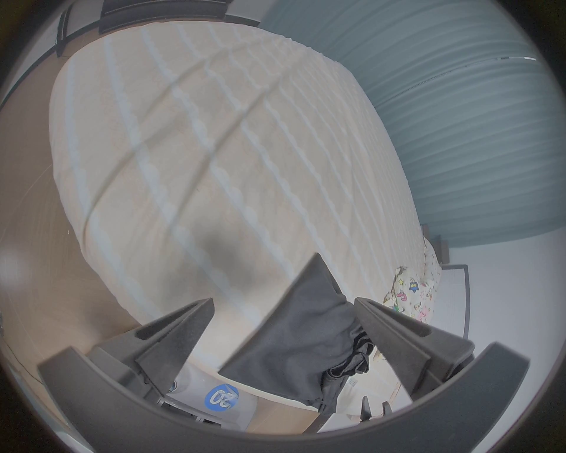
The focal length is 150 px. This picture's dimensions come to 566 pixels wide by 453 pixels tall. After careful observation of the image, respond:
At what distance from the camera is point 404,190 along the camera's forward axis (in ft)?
2.639

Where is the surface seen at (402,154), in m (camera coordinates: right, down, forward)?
(1.108, -0.658, 1.104)

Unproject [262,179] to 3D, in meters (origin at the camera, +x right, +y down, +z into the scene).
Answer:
(-0.026, -0.064, 0.202)

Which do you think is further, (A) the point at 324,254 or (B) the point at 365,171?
(B) the point at 365,171

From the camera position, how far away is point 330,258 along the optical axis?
0.263 meters

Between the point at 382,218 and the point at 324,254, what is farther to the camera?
the point at 382,218

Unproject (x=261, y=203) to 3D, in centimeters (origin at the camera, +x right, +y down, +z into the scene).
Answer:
(-2.6, -3.0, 19.7)

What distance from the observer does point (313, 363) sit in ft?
0.625

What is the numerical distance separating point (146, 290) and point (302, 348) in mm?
210

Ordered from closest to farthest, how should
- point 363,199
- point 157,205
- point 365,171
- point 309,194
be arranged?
point 157,205 < point 309,194 < point 363,199 < point 365,171

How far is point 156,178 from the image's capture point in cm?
12.5

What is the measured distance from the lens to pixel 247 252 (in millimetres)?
177

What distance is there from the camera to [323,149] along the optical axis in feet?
0.978

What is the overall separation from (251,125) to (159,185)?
15.3cm

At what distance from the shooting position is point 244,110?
0.194 metres

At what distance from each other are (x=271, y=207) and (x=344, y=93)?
654mm

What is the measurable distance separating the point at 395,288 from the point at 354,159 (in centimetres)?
45.2

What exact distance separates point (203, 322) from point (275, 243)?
136 mm

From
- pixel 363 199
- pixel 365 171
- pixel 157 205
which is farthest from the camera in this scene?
pixel 365 171

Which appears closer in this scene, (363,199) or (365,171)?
(363,199)

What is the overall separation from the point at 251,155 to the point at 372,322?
216 millimetres

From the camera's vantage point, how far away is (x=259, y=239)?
0.619ft

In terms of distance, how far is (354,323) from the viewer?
0.860 feet
